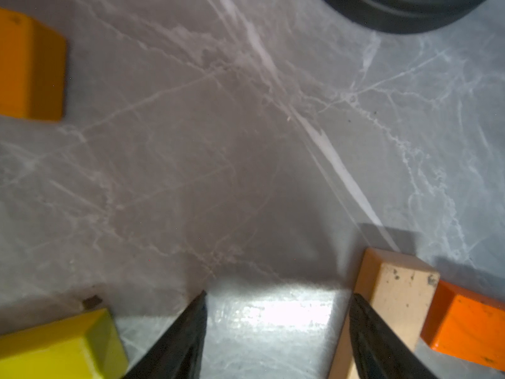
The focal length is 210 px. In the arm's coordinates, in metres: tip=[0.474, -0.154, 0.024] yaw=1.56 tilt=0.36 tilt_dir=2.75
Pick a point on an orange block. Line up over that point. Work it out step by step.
Orange block: pixel (477, 329)
Where the gripper would land: (278, 297)
Offset right in the image: about 0.092 m
Offset up in the image: about -0.013 m
Image right, in the arm's axes = (cos(yaw), sin(yaw)) = (cos(1.56), sin(1.56)) = (0.011, 1.000)
Image up, in the arm's axes = (-sin(yaw), cos(yaw)) = (-1.000, 0.011)
Move = offset right * image right + offset up * image up = 0.092 * (0.011, 1.000) + (-0.013) * (-1.000, 0.011) = (0.014, 0.092) m
New position = tip + move = (0.474, -0.154) + (0.014, 0.092) = (0.488, -0.062) m
Distance to move = sqrt(0.014^2 + 0.092^2) = 0.093 m
Lined up before moving (within 0.02 m)? 0.093 >= 0.02, so no
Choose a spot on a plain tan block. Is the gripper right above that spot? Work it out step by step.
Plain tan block: pixel (397, 280)
Where the gripper would land: (278, 297)
Offset right in the image: about 0.050 m
Offset up in the image: about 0.013 m
Image right, in the arm's axes = (cos(yaw), sin(yaw)) = (cos(1.56), sin(1.56)) = (0.011, 1.000)
Image up, in the arm's axes = (-sin(yaw), cos(yaw)) = (-1.000, 0.011)
Move = offset right * image right + offset up * image up = 0.050 * (0.011, 1.000) + 0.013 * (-1.000, 0.011) = (-0.012, 0.050) m
New position = tip + move = (0.474, -0.154) + (-0.012, 0.050) = (0.462, -0.104) m
Distance to move = sqrt((-0.012)^2 + 0.050^2) = 0.051 m
Lined up (within 0.02 m)? 0.051 >= 0.02, so no
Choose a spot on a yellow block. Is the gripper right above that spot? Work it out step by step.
Yellow block: pixel (73, 348)
Where the gripper would land: (278, 297)
Offset right in the image: about -0.080 m
Offset up in the image: about -0.004 m
Image right, in the arm's axes = (cos(yaw), sin(yaw)) = (cos(1.56), sin(1.56)) = (0.011, 1.000)
Image up, in the arm's axes = (-sin(yaw), cos(yaw)) = (-1.000, 0.011)
Move = offset right * image right + offset up * image up = -0.080 * (0.011, 1.000) + (-0.004) * (-1.000, 0.011) = (0.003, -0.080) m
New position = tip + move = (0.474, -0.154) + (0.003, -0.080) = (0.477, -0.234) m
Distance to move = sqrt(0.003^2 + (-0.080)^2) = 0.080 m
Lined up (within 0.02 m)? 0.080 >= 0.02, so no
